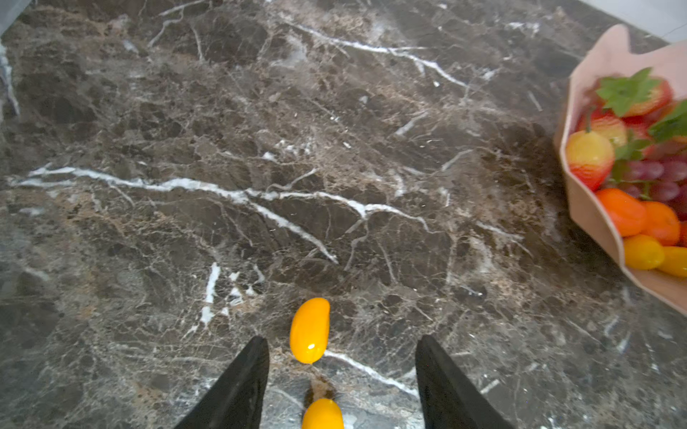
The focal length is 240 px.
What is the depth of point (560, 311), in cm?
21.3
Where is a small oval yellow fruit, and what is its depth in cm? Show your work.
Location: (323, 416)
Edge pixels: (305, 413), (341, 413)
Size in the image = 341 − 305 = 36 px
True size ≈ 2.3 cm
Depth = focal length × true size ÷ size in the image = 240 × 2.3 ÷ 36 = 15.3 cm
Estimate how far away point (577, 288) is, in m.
0.221
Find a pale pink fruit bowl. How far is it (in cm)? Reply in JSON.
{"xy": [609, 58], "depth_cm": 22.0}
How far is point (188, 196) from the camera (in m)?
0.186
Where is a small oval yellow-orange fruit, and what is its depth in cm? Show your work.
Location: (308, 338)
Edge pixels: (291, 328), (329, 332)
Size in the image = √((329 − 291)² + (332 − 328)²) = 38 px
True size ≈ 2.5 cm
Depth = focal length × true size ÷ size in the image = 240 × 2.5 ÷ 38 = 15.8 cm
